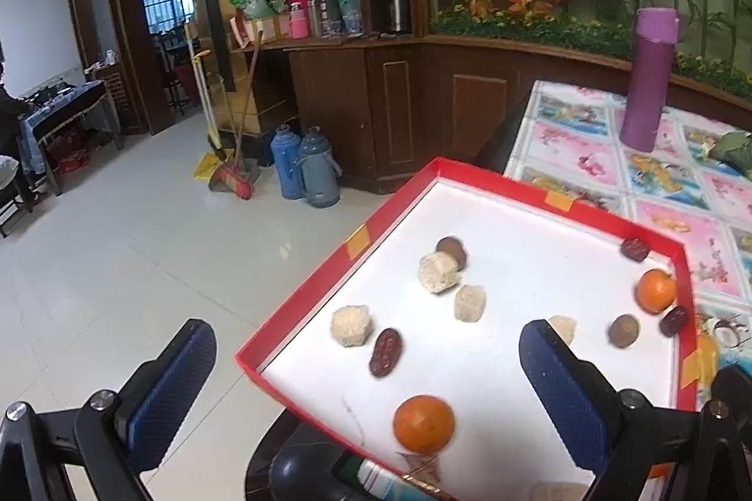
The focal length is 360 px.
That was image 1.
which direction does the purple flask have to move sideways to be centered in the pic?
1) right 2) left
2
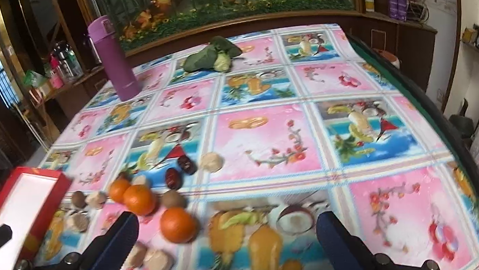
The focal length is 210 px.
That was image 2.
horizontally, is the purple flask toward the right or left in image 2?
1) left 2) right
1
